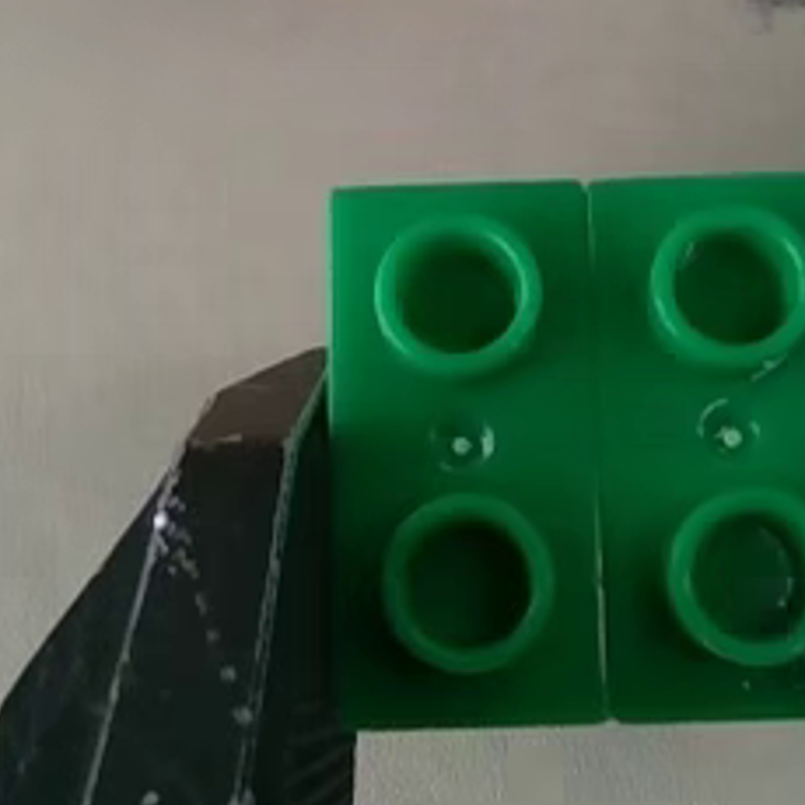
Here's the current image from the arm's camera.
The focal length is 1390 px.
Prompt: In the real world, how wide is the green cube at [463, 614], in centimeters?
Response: ~1.6 centimeters

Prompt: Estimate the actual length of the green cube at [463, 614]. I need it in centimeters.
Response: ~3.3 centimeters

